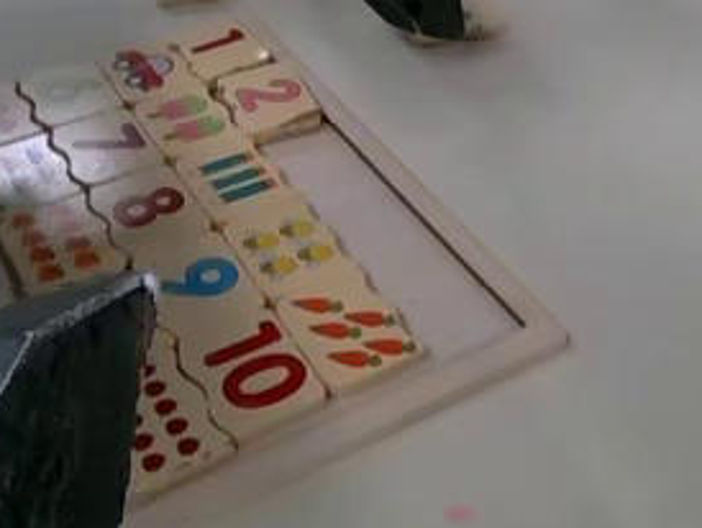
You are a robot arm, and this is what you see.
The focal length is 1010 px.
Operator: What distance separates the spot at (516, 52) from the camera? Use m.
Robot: 0.378
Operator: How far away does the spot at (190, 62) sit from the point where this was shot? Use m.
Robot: 0.361
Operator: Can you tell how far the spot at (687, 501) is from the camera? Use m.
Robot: 0.229
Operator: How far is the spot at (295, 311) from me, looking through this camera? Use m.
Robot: 0.270
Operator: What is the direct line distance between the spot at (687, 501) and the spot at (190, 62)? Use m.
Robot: 0.226
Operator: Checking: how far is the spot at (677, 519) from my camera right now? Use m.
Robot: 0.225
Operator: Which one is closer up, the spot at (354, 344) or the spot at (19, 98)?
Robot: spot at (354, 344)
